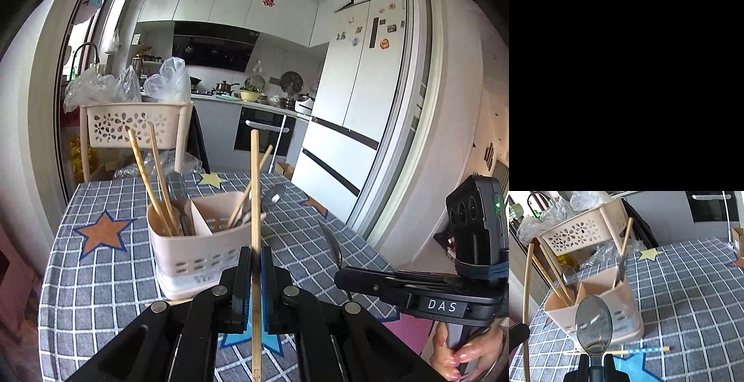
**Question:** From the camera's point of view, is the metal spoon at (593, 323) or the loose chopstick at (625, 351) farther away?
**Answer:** the loose chopstick

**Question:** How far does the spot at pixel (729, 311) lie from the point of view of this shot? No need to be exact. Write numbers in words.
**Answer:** twenty-eight centimetres

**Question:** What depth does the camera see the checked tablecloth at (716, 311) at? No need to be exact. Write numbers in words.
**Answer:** thirty centimetres

